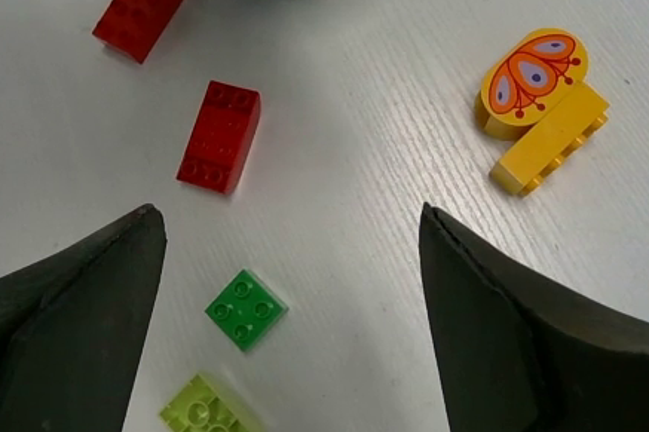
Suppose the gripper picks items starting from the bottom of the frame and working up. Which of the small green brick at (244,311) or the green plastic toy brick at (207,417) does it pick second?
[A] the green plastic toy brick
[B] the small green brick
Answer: [B]
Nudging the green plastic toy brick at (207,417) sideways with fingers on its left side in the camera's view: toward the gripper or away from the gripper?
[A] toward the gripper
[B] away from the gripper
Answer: [A]
